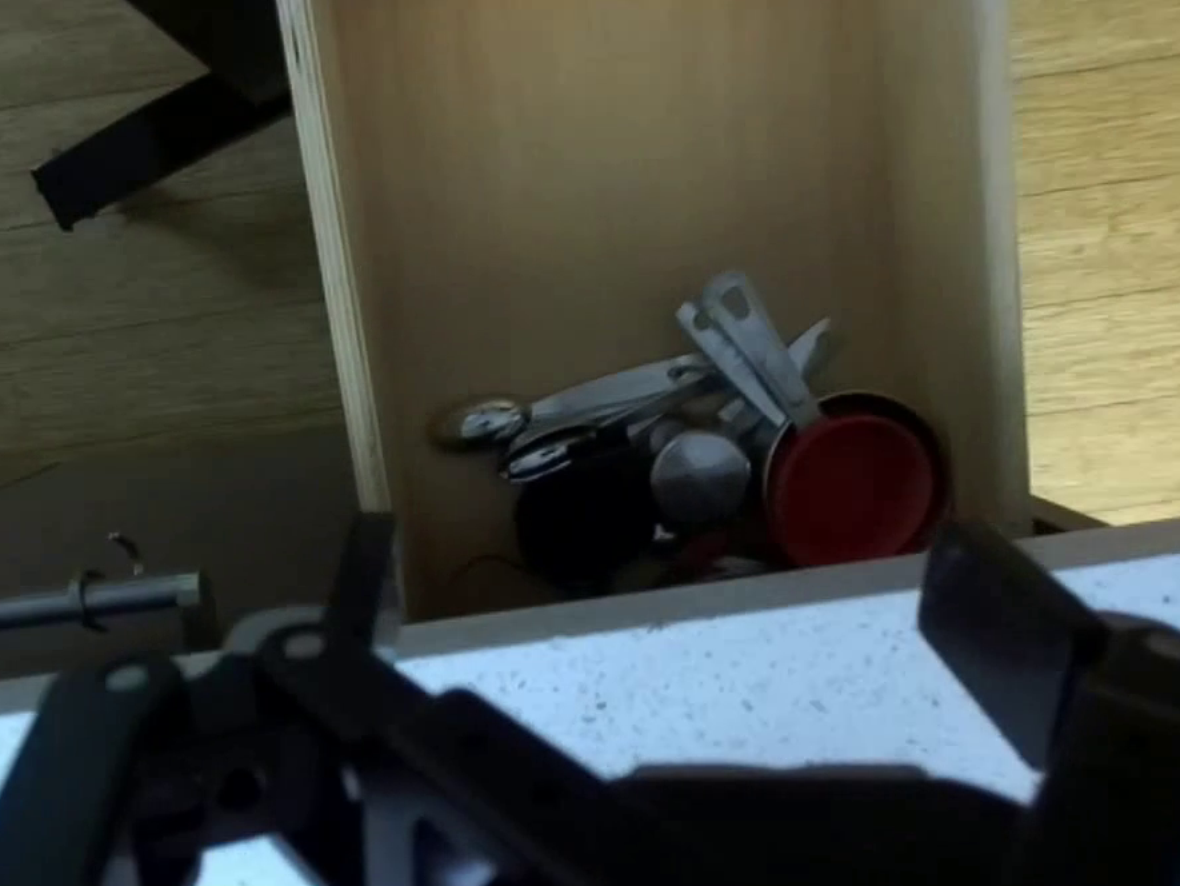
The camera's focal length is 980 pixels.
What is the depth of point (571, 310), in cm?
46.2
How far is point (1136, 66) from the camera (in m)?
1.152
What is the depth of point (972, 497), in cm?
41.9
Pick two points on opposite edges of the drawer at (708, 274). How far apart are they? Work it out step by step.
True size ≈ 26.5 cm
Edge pixels: (327, 292), (1015, 261)
Size in the image = √((1015 − 327)² + (292 − 261)²) = 689 px
